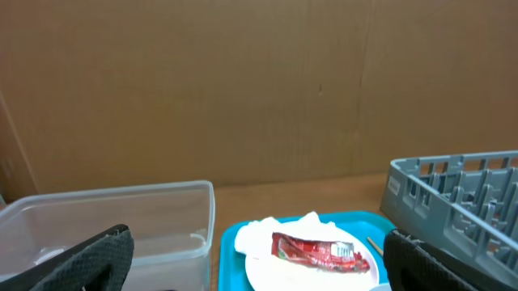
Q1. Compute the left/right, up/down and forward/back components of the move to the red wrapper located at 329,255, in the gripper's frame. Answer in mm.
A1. Move the gripper 99 mm to the right, 230 mm down and 194 mm forward.

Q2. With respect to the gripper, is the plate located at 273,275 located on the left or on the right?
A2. That's right.

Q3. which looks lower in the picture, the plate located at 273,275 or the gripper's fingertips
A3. In the picture, the plate located at 273,275 appears lower than the gripper's fingertips.

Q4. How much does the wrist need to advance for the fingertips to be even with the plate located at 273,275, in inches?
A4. Looks like 7.2 in.

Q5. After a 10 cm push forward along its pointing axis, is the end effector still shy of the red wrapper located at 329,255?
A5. yes

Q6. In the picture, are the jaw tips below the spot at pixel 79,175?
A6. Yes.

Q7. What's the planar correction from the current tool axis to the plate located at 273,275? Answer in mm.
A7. To line the gripper up with the plate located at 273,275 in its own frame, it should move 20 mm to the right and 255 mm down.

